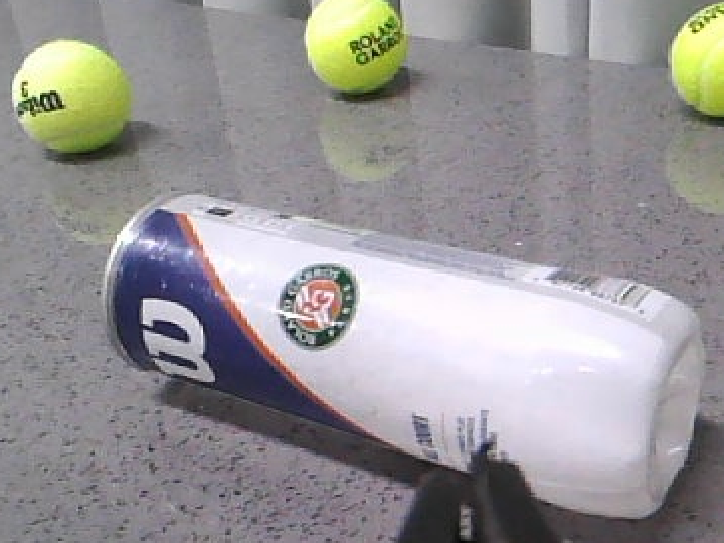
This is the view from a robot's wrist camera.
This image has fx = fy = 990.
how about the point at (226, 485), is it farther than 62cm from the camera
no
